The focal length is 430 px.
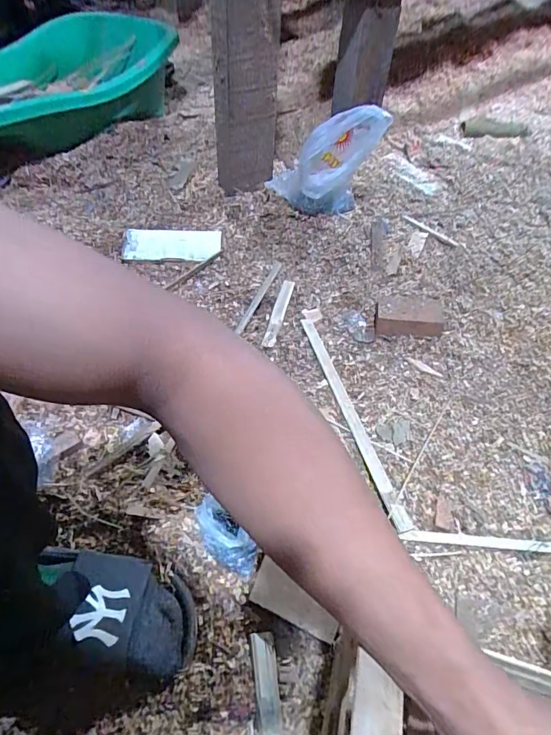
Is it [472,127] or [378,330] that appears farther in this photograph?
[472,127]

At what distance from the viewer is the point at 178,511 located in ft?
1.75

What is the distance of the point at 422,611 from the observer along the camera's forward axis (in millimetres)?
218

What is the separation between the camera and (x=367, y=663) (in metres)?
0.25

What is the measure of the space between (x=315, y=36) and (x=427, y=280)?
78.5 centimetres

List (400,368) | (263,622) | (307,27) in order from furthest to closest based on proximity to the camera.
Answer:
(307,27)
(400,368)
(263,622)

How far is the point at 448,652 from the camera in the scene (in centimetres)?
21.3

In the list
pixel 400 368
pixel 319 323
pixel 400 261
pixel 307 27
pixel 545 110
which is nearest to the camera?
pixel 400 368

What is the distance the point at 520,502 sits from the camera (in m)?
0.58

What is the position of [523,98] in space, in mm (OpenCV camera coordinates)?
(746, -810, 1285)

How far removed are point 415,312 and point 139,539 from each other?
560 mm

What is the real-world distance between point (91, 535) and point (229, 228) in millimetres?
628

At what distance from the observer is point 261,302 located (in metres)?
0.79

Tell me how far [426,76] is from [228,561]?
1.34 m

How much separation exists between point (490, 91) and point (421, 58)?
25.1 cm

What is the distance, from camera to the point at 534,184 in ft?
3.46

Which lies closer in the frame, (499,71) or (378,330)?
(378,330)

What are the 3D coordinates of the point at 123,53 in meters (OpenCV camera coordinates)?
(-0.338, -0.700, 0.950)

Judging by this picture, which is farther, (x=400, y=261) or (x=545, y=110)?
(x=545, y=110)

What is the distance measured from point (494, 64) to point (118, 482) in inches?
61.60

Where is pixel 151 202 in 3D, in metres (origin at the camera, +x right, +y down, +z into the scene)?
(-0.281, -0.374, 0.969)

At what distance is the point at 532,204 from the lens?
3.309 feet

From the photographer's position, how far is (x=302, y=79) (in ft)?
3.73
